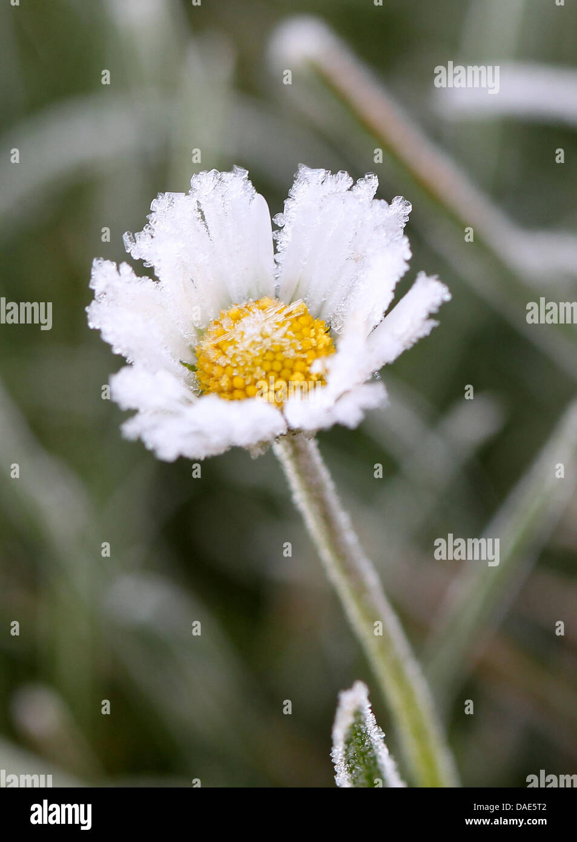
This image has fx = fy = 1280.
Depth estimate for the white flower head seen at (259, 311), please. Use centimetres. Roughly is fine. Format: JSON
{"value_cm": 7}

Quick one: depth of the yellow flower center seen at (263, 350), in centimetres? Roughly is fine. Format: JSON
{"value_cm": 7}

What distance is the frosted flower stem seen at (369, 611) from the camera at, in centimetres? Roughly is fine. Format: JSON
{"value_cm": 7}

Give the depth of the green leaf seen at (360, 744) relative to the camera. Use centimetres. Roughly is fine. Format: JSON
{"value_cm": 6}

